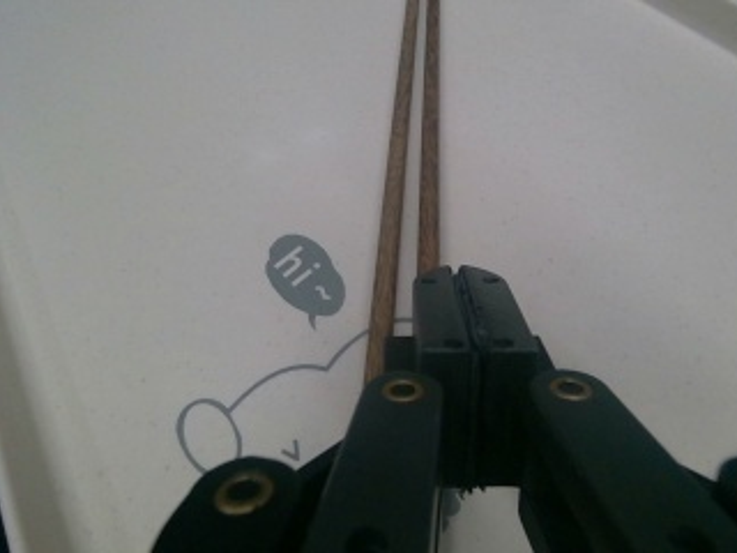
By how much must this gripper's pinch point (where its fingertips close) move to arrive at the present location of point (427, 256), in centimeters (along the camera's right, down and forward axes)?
(-0.1, -1.2, 3.7)

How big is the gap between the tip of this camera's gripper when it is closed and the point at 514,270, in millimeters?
41

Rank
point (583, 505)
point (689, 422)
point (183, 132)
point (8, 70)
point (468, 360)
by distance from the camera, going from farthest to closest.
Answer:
point (8, 70), point (183, 132), point (689, 422), point (468, 360), point (583, 505)

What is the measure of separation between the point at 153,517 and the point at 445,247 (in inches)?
4.06

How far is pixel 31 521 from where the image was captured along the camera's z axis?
0.393 feet

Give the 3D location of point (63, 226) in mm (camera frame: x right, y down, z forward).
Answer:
(-100, -16, 174)

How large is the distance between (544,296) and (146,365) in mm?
113

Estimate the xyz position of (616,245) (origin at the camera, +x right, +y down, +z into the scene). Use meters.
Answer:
(0.073, -0.009, 0.142)

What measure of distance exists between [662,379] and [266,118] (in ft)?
0.511

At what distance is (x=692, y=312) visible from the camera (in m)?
0.129

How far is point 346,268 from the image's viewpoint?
15.1cm

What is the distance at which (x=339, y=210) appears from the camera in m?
0.162

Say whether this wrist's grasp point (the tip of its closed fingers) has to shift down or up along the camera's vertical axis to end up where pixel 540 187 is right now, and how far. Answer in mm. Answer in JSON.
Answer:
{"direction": "up", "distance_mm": 35}

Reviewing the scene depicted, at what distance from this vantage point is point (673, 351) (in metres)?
0.124

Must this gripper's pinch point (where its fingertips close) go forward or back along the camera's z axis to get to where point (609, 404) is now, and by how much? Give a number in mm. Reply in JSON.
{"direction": "back", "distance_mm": 47}

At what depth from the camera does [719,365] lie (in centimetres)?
12.0

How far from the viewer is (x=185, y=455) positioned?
0.427 feet

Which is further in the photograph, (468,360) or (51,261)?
(51,261)

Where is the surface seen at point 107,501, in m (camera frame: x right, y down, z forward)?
(-0.063, 0.055, 0.127)

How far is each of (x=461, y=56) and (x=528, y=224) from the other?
0.082 m

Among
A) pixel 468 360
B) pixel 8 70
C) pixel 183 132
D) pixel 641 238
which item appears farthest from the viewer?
pixel 8 70

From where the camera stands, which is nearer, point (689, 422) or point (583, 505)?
point (583, 505)

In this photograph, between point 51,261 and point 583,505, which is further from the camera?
point 51,261

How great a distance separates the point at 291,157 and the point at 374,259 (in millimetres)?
52

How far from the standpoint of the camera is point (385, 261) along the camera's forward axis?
0.493 ft

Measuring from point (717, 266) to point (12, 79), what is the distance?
27.2 cm

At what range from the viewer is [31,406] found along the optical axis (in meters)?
0.141
